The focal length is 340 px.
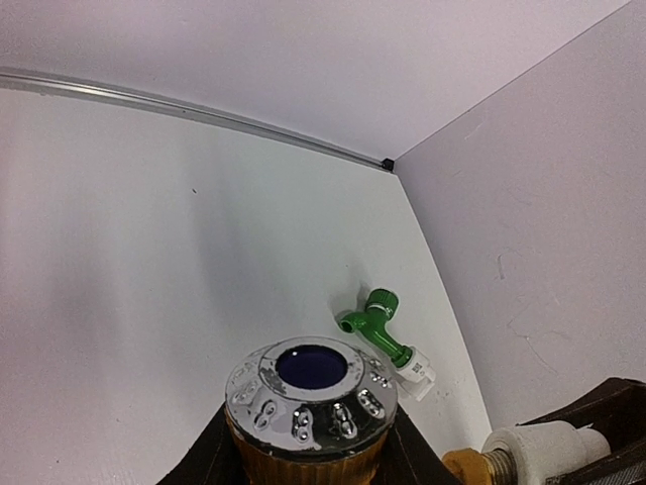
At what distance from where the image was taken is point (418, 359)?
380 mm

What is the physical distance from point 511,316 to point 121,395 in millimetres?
615

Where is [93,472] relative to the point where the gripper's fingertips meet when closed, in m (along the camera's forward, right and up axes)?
(0.063, -0.146, -0.104)

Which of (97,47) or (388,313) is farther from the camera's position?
(388,313)

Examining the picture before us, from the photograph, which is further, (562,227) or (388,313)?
(562,227)

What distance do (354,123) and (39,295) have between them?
0.518 metres

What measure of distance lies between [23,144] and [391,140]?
0.603 m

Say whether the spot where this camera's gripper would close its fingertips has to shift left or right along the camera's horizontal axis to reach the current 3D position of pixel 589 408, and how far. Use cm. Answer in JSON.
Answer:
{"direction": "right", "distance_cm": 12.7}

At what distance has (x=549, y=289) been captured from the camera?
0.508 metres

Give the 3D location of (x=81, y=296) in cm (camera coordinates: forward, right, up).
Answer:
(20.9, -17.0, -4.4)

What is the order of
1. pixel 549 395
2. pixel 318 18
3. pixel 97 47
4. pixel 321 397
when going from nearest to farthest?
pixel 321 397 < pixel 97 47 < pixel 318 18 < pixel 549 395

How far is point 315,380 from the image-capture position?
0.236 feet

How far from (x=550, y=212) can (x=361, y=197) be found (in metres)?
0.346

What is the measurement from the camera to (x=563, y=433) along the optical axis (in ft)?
0.280

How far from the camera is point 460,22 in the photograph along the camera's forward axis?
1.292ft

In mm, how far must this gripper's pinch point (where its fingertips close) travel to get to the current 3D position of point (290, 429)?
38

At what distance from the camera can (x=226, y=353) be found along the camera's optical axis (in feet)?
0.899

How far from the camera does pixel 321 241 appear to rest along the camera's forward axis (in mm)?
428

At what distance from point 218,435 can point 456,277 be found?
0.639 metres

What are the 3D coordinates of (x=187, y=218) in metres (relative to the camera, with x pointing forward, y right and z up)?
(0.307, -0.119, 0.017)

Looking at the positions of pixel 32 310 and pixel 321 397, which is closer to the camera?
pixel 321 397

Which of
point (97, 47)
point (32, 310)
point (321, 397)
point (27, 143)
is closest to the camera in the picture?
point (321, 397)

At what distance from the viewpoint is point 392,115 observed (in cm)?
57.4

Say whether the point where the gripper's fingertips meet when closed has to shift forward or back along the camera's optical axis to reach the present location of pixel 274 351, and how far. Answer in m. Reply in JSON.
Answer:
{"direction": "back", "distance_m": 0.018}

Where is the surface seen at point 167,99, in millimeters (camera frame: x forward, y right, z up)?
(367, -178, 165)

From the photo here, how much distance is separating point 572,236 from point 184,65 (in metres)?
0.648

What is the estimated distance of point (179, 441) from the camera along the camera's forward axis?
210mm
